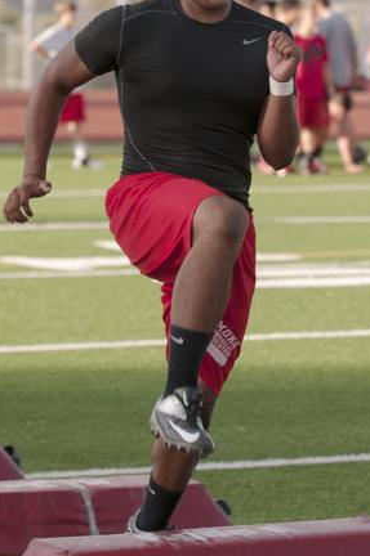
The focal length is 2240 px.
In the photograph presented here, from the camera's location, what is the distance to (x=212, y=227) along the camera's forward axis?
20.5ft

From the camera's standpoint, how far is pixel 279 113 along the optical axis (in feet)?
21.6

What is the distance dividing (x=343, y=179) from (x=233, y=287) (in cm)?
1764

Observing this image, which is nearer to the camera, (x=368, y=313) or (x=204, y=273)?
(x=204, y=273)

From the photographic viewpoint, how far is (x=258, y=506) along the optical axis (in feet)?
24.9

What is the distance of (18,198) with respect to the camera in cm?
676

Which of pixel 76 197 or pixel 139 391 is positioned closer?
pixel 139 391

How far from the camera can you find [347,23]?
25.2 meters

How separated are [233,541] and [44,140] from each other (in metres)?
1.42

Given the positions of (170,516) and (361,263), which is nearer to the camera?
(170,516)

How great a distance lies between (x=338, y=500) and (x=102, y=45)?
6.30ft

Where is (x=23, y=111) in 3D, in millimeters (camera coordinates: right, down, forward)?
(-2973, -3079, 41240)

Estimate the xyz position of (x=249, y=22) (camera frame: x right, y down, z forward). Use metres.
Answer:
(0.19, -0.77, 6.75)

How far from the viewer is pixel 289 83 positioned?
6.57 metres

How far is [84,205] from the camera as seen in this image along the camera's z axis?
20.5 metres

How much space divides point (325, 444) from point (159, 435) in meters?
2.70

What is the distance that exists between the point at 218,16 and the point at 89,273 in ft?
27.6

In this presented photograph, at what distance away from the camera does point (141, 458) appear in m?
8.52

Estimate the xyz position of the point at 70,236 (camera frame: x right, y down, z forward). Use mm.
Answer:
(-897, -328, 17499)

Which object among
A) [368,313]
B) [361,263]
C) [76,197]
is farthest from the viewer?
[76,197]

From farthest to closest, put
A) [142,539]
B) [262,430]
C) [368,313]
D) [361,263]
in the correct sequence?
1. [361,263]
2. [368,313]
3. [262,430]
4. [142,539]

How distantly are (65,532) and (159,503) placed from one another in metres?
0.61

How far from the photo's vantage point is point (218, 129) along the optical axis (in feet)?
21.9
